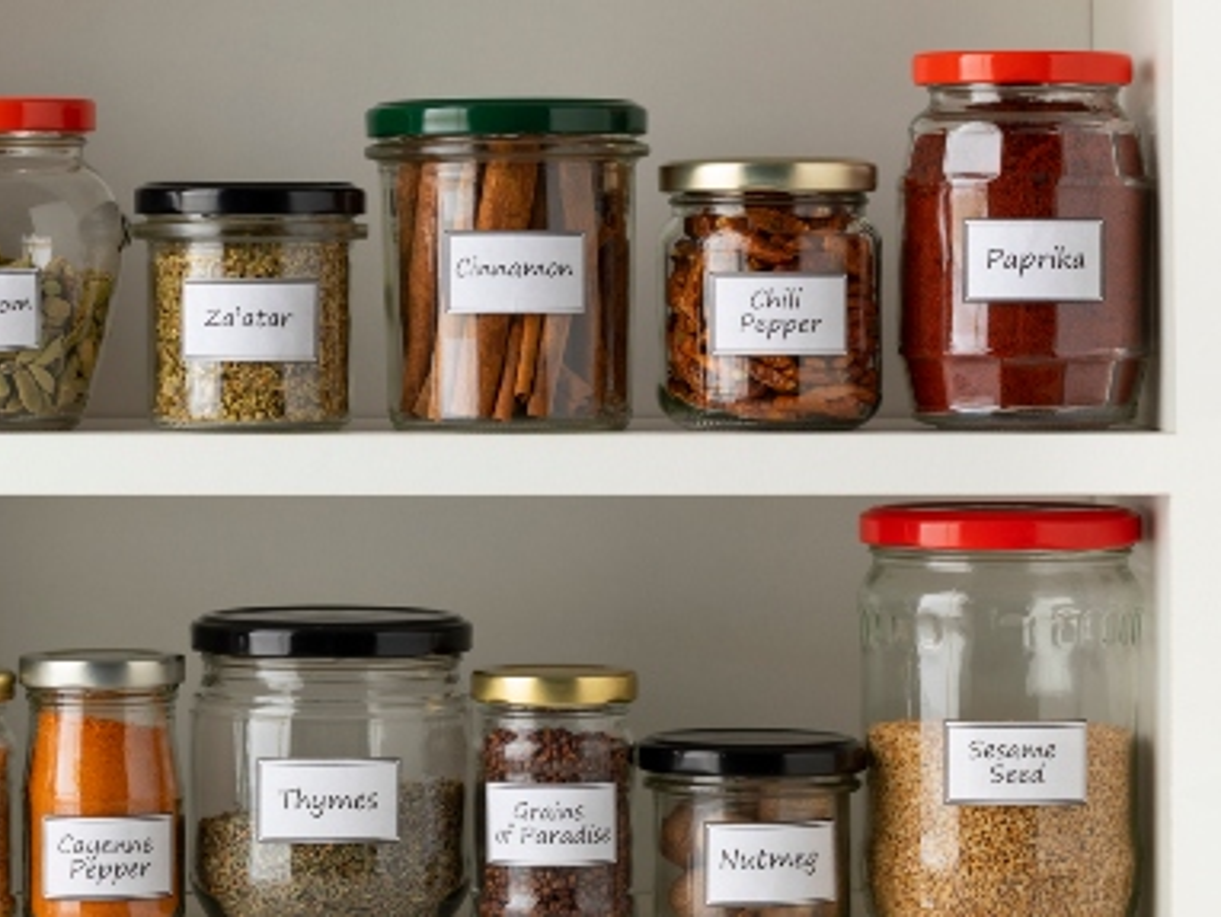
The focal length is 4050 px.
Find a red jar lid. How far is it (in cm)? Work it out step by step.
Position in the image: (1002, 525)
Edges: (861, 525), (1139, 525)
Size in pixels = 1139 − 861 = 278 px
Real size ≈ 8.1 cm
Distance from the camera = focal length × real size / size in pixels = 4050 × 8.1 / 278 = 118.0 cm
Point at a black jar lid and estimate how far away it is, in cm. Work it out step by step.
Position in the image: (330, 631)
Edges: (190, 631), (471, 631)
Size in pixels = 471 − 190 = 281 px
Real size ≈ 8.3 cm
Distance from the camera = focal length × real size / size in pixels = 4050 × 8.3 / 281 = 119.6 cm
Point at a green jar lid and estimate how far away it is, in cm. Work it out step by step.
Position in the image: (506, 116)
Edges: (369, 119), (647, 116)
Size in pixels = √((647 − 369)² + (119 − 116)²) = 278 px
Real size ≈ 8.1 cm
Distance from the camera = focal length × real size / size in pixels = 4050 × 8.1 / 278 = 118.0 cm
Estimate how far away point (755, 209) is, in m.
1.183
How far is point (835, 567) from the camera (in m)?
1.333
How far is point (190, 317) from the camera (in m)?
1.181
